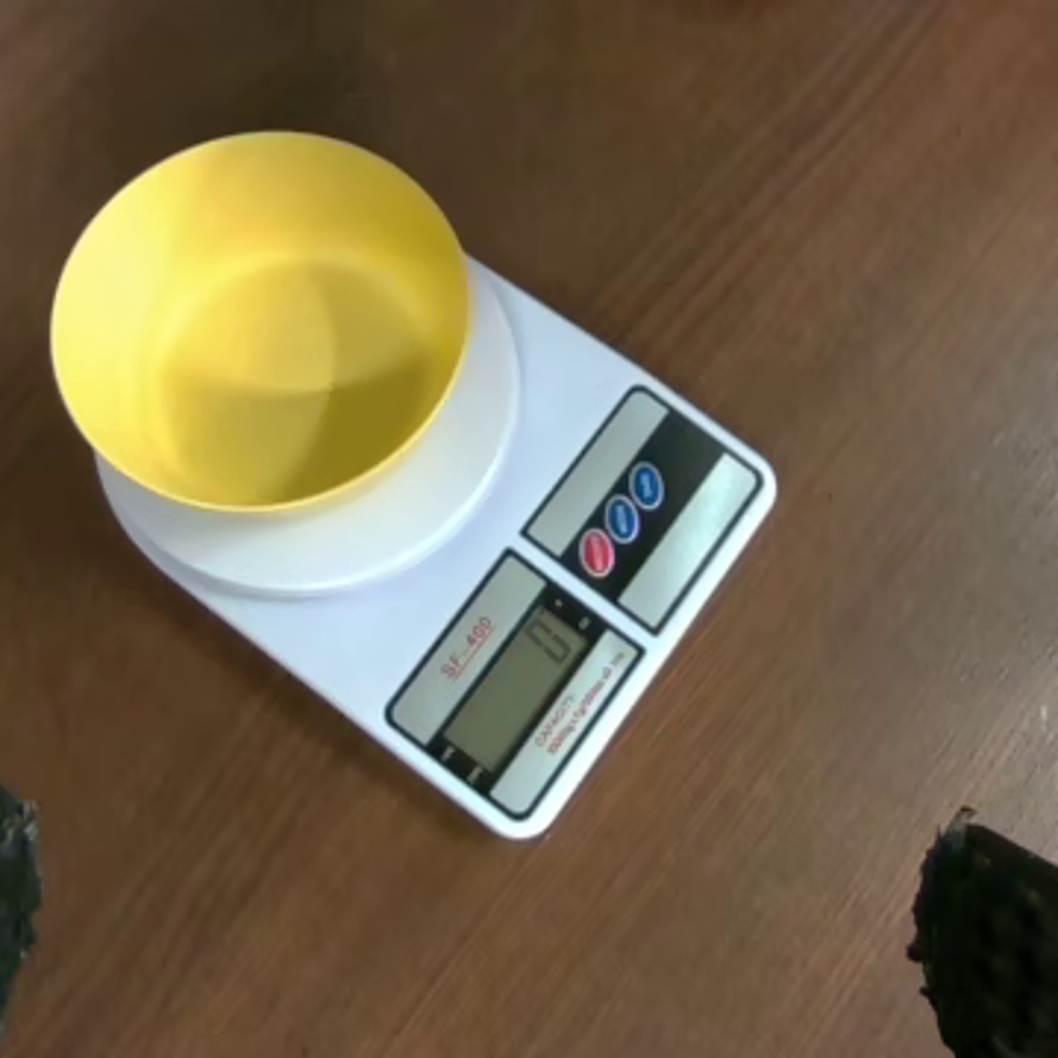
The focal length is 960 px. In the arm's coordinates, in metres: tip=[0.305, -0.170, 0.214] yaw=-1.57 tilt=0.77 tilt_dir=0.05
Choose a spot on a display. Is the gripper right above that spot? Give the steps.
Display: at (545, 648)
Spot straight below the gripper: (522, 848)
Gap right in the picture ≈ 0.008 m
Gap up in the picture ≈ 0.062 m
Picture right, in the arm's axes = (cos(yaw), sin(yaw)) = (cos(-1.57), sin(-1.57)) = (0.001, -1.000)
Picture up, in the arm's axes = (-sin(yaw), cos(yaw)) = (1.000, 0.001)
Move = gap right · picture right + gap up · picture up = 0.008 · (0.001, -1.000) + 0.062 · (1.000, 0.001) = (0.062, -0.008) m
Target = tip + move = (0.305, -0.170) + (0.062, -0.008) = (0.367, -0.178) m
Distance to move = √(0.062² + (-0.008)²) = 0.063 m
Lined up (within 0.02 m)? 0.063 ≥ 0.02, so no
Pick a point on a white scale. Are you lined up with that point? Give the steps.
White scale: at (474, 601)
Spot straight below the gripper: (522, 848)
Gap right in the picture ≈ -0.015 m
Gap up in the picture ≈ 0.077 m
Picture right, in the arm's axes = (cos(yaw), sin(yaw)) = (cos(-1.57), sin(-1.57)) = (0.001, -1.000)
Picture up, in the arm's axes = (-sin(yaw), cos(yaw)) = (1.000, 0.001)
Move = gap right · picture right + gap up · picture up = -0.015 · (0.001, -1.000) + 0.077 · (1.000, 0.001) = (0.077, 0.015) m
Target = tip + move = (0.305, -0.170) + (0.077, 0.015) = (0.382, -0.155) m
Distance to move = √(0.077² + 0.015²) = 0.078 m
Lined up (within 0.02 m)? 0.078 ≥ 0.02, so no
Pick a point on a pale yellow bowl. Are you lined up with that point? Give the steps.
Pale yellow bowl: at (265, 295)
Spot straight below the gripper: (522, 848)
Gap right in the picture ≈ -0.084 m
Gap up in the picture ≈ 0.175 m
Picture right, in the arm's axes = (cos(yaw), sin(yaw)) = (cos(-1.57), sin(-1.57)) = (0.001, -1.000)
Picture up, in the arm's axes = (-sin(yaw), cos(yaw)) = (1.000, 0.001)
Move = gap right · picture right + gap up · picture up = -0.084 · (0.001, -1.000) + 0.175 · (1.000, 0.001) = (0.175, 0.084) m
Target = tip + move = (0.305, -0.170) + (0.175, 0.084) = (0.480, -0.086) m
Distance to move = √(0.175² + 0.084²) = 0.194 m
Lined up (within 0.02 m)? 0.194 ≥ 0.02, so no
